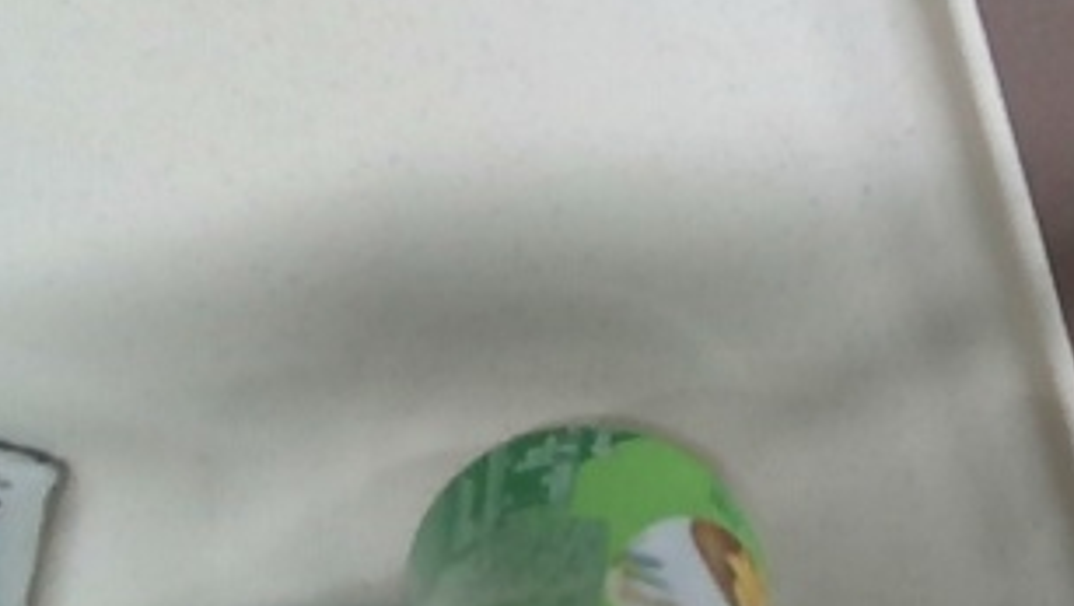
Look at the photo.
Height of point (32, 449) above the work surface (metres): 0.000
